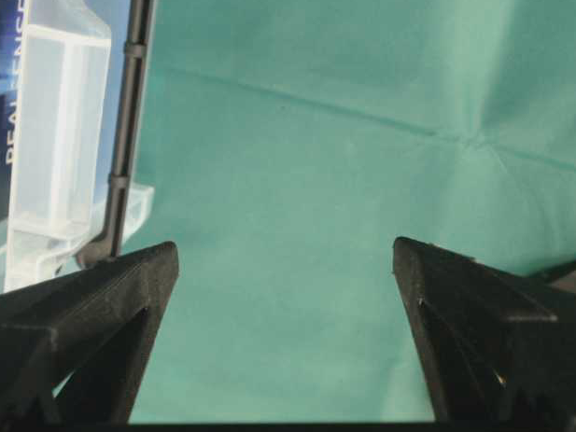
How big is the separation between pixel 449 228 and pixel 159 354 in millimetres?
216

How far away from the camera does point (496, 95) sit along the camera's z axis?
35.5 cm

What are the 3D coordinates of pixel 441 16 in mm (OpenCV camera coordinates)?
(87, -113, 346)

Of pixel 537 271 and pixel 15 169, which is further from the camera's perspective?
pixel 537 271

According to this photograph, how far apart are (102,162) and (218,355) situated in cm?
19.5

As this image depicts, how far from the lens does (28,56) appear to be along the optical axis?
0.205 metres

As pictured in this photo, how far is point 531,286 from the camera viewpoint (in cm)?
11.3

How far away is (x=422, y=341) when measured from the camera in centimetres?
13.9

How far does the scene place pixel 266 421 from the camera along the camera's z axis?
43.2 centimetres

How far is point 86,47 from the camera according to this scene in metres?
0.206

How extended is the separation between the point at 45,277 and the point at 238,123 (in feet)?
0.570

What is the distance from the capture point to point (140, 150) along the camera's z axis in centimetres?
38.4

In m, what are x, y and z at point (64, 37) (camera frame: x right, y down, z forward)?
(-0.074, -0.060, 0.203)

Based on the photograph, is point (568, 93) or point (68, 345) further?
point (568, 93)

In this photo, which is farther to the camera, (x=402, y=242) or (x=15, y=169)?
(x=15, y=169)

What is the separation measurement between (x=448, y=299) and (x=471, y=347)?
1.2 centimetres

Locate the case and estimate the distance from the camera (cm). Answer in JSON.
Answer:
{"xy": [57, 135], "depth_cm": 21.3}

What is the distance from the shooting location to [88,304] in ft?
0.351
